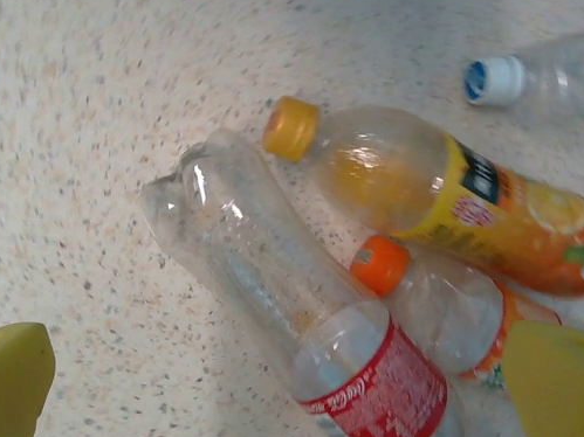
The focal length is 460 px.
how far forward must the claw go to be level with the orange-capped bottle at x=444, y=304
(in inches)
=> 4.3 inches.
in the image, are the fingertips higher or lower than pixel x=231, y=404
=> Higher.
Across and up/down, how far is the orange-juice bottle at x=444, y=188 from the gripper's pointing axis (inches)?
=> Right: 3.2 inches and down: 1.1 inches.
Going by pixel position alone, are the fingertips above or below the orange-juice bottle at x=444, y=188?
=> Below.
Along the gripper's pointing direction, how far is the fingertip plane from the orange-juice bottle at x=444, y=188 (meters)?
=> 0.123 meters.
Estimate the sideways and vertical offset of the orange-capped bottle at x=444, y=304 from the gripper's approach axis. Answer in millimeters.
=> Right: 86 millimeters and down: 89 millimeters.
